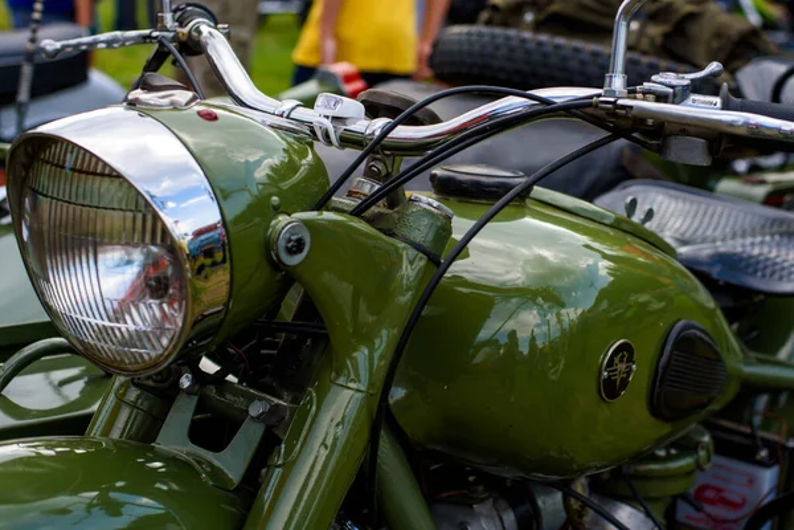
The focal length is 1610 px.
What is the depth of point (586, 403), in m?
1.611
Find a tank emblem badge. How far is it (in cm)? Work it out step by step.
Position in the image: (617, 370)
Endpoints: (608, 400), (625, 341)
Size in the image = √((625 − 608)² + (400 − 341)²) = 61 px
Physical size ≈ 6.3 cm
Distance = focal length × physical size / size in the image = 1610 × 6.3 / 61 = 166.3 cm
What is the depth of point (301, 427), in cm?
140.2
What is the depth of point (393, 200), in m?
1.481
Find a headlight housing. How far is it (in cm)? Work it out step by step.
Position in the image: (119, 237)
Endpoints: (64, 121), (175, 354)
Size in the image = √((175 − 64)² + (354 − 121)²) = 258 px
Physical size ≈ 21.6 cm
Distance = focal length × physical size / size in the image = 1610 × 21.6 / 258 = 134.8 cm
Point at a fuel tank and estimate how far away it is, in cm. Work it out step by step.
Position in the image: (560, 345)
Endpoints: (401, 366), (724, 321)
Size in the image = √((724 − 401)² + (366 − 321)²) = 326 px
Physical size ≈ 32.8 cm
Distance = focal length × physical size / size in the image = 1610 × 32.8 / 326 = 162.0 cm
